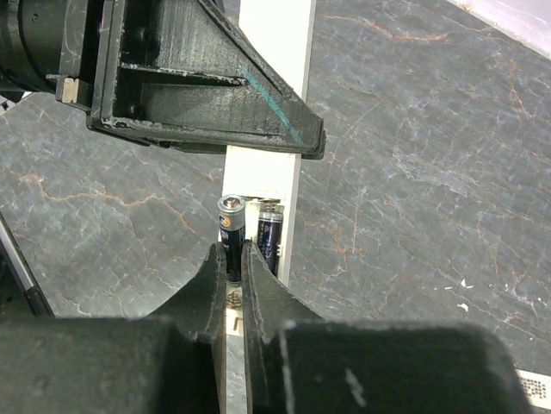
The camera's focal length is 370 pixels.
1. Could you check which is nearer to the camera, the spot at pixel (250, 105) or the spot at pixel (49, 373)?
spot at pixel (49, 373)
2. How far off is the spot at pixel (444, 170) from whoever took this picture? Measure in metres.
0.471
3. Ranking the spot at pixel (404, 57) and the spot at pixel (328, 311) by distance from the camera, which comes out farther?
spot at pixel (404, 57)
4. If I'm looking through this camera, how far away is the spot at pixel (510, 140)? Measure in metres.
0.488
